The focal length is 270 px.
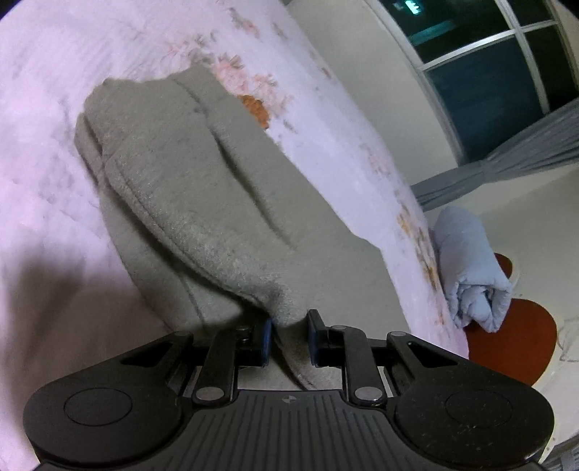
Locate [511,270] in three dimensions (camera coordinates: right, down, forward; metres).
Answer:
(1.356, 0.117, 1.239)

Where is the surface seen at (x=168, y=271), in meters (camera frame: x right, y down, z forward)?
(-0.062, 0.011, 0.130)

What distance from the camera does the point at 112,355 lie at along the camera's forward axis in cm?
10.0

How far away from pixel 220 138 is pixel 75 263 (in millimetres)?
121

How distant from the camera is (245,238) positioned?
156 mm

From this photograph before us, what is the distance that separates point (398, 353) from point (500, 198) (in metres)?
2.283

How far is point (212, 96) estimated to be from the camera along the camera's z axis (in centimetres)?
17.7

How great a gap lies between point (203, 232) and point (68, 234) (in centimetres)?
7.3

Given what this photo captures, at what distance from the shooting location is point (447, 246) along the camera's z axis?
3.743 feet

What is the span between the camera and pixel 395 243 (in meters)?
0.572

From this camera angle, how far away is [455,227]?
3.851 feet

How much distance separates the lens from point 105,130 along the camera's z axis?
98 mm

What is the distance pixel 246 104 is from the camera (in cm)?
29.8

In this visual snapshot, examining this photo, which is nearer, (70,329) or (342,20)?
(70,329)

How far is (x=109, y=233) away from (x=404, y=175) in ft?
6.335

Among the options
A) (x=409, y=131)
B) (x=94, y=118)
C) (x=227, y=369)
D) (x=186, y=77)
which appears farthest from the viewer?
(x=409, y=131)

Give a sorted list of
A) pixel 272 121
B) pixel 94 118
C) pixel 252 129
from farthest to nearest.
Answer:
pixel 272 121, pixel 252 129, pixel 94 118

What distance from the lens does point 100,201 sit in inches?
4.69

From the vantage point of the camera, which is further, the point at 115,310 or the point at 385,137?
the point at 385,137

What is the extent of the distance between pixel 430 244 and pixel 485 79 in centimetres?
125.1

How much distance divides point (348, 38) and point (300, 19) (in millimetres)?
302

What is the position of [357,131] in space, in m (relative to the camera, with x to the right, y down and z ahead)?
(0.202, -0.352, 0.731)

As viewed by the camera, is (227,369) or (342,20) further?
(342,20)
